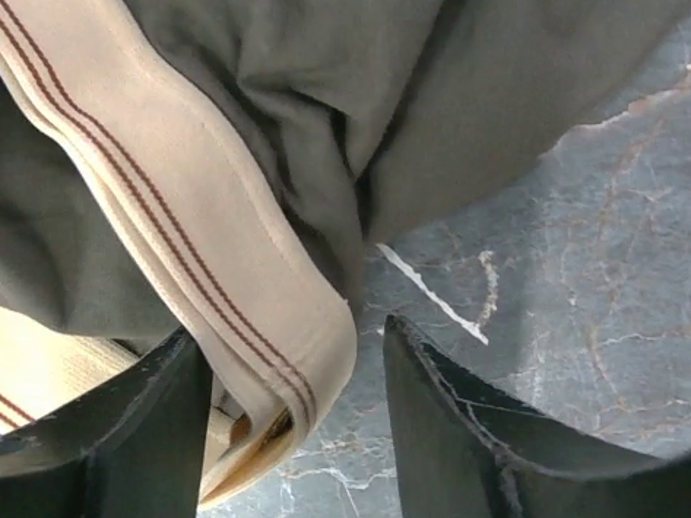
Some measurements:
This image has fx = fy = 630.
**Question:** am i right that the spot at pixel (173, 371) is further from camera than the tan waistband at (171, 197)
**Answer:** no

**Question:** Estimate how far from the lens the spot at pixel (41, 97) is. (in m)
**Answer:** Around 0.124 m.

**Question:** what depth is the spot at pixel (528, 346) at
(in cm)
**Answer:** Roughly 17.3 cm from the viewpoint.

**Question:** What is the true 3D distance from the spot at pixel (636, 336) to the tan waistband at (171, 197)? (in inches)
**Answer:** Close to 4.8 in.

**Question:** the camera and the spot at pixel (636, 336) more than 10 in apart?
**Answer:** no

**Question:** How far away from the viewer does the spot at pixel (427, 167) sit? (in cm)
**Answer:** Its depth is about 15.6 cm.

